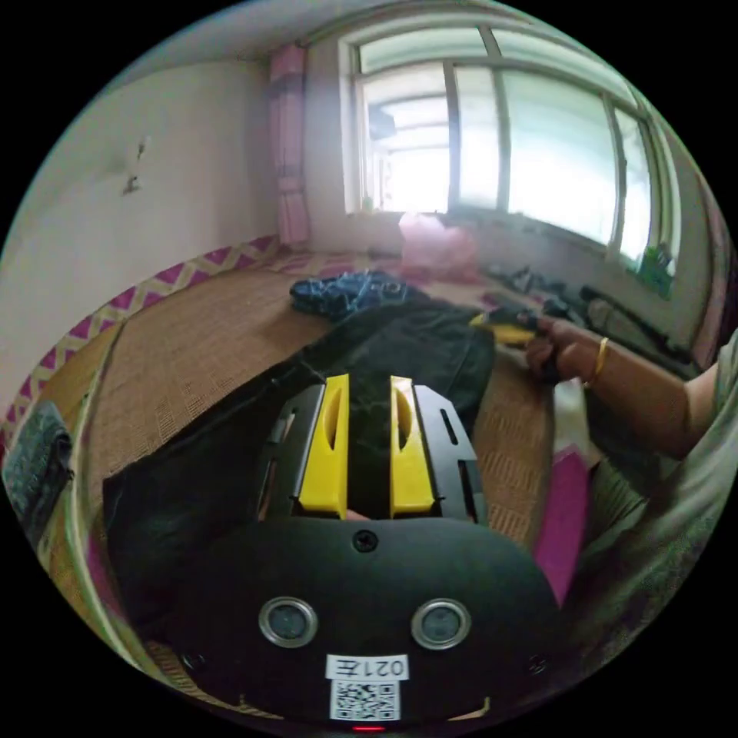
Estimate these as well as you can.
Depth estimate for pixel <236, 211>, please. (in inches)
42.0
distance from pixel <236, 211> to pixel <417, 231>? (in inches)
51.6
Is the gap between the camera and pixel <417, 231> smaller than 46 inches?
Yes.
